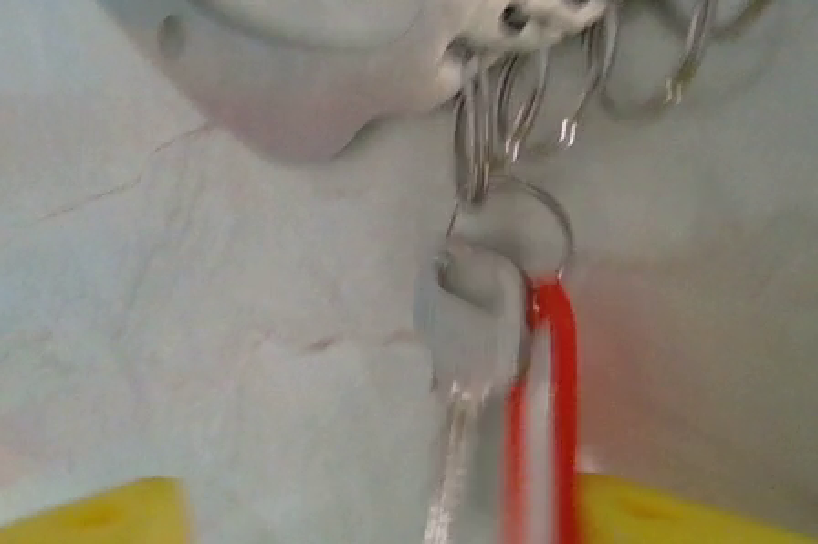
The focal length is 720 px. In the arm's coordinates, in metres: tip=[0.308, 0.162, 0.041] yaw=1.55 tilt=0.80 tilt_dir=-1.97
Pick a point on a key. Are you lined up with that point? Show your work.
Key: pixel (461, 342)
Where the gripper would land, going straight down: (504, 432)
Offset right in the image ≈ -0.009 m
Offset up in the image ≈ 0.013 m
Image right, in the arm's axes = (cos(yaw), sin(yaw)) = (cos(1.55), sin(1.55)) = (0.021, 1.000)
Image up, in the arm's axes = (-sin(yaw), cos(yaw)) = (-1.000, 0.021)
Move = offset right × image right + offset up × image up = -0.009 × (0.021, 1.000) + 0.013 × (-1.000, 0.021) = (-0.013, -0.009) m
Goal = tip + move = (0.308, 0.162) + (-0.013, -0.009) = (0.295, 0.153) m
Length of the move = √((-0.013)² + (-0.009)²) = 0.016 m
Lined up (within 0.02 m)? 0.016 < 0.02, so yes
